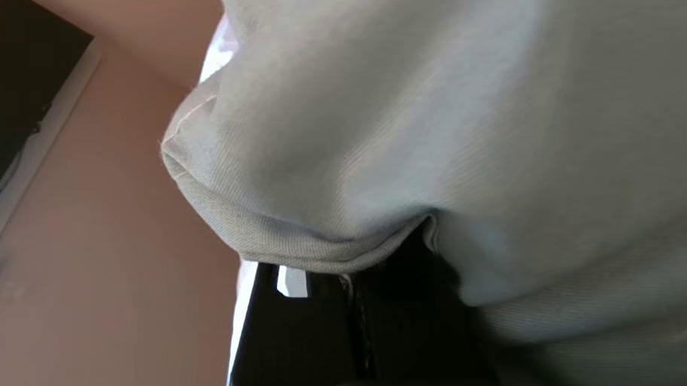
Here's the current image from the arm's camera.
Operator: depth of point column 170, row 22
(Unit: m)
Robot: Point column 170, row 22 sits about 2.378 metres away.
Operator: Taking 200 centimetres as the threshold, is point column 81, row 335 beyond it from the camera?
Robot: nope
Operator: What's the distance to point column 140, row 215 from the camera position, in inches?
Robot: Around 78.9 inches.
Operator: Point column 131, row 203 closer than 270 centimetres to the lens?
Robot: yep
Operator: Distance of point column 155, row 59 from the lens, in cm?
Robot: It's about 252.4 centimetres away.
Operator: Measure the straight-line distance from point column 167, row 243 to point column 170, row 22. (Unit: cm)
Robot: 115.6 centimetres
